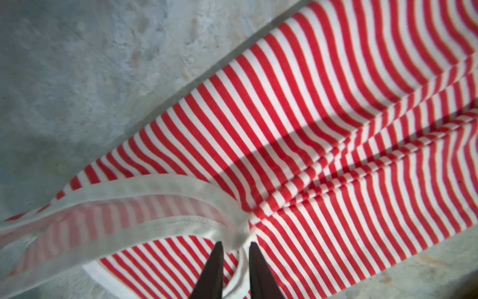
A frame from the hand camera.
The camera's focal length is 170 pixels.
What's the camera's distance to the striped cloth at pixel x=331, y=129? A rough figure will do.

Approximately 4 inches.

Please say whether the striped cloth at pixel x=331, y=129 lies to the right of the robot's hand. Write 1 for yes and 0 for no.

1

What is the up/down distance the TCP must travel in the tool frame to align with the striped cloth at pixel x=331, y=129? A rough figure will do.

2 inches up.

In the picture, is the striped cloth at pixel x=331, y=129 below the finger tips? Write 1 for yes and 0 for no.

0.

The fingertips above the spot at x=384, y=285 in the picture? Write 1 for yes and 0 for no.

1.

